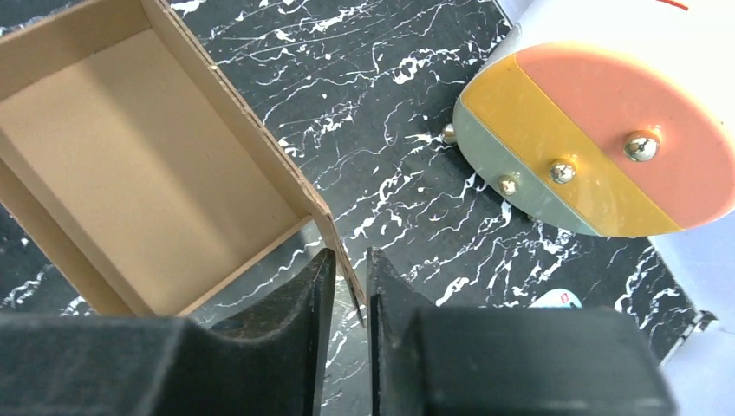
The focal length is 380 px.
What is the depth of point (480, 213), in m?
0.470
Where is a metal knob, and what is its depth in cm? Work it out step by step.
Position in the image: (641, 145)
Edge pixels: (641, 131), (641, 161)
Apparent size = 161 - 131 = 30 px
Real size: about 2.2 cm
Depth = focal length * real size / apparent size = 380 * 2.2 / 30 = 27.9 cm
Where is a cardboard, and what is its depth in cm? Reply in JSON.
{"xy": [157, 192], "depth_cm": 36.6}
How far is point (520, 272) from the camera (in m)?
0.478
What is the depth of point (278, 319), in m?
0.077
